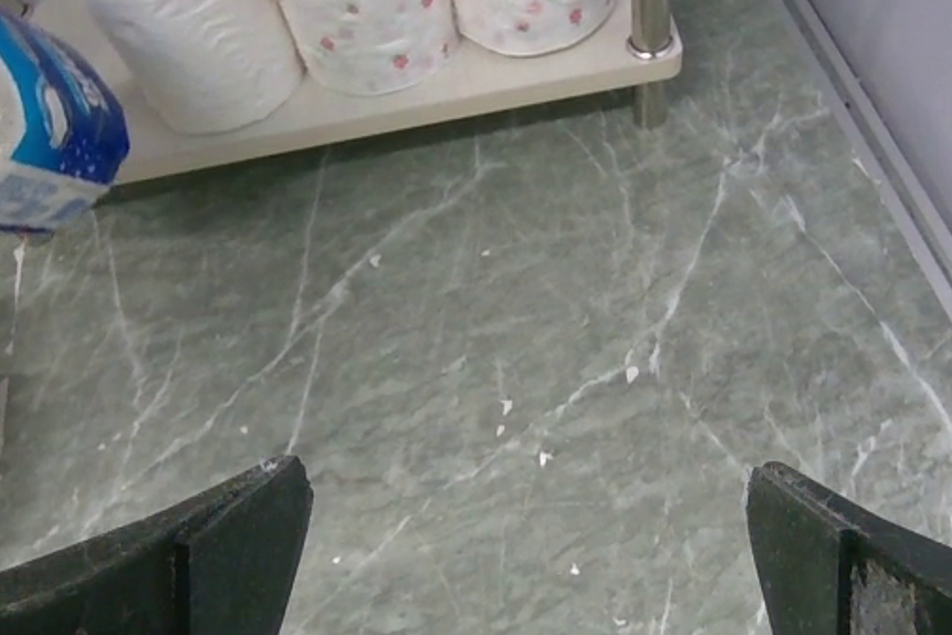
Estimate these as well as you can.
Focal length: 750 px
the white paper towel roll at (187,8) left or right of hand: left
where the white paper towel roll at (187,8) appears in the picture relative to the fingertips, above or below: above
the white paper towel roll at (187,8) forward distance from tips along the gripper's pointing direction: 35 centimetres
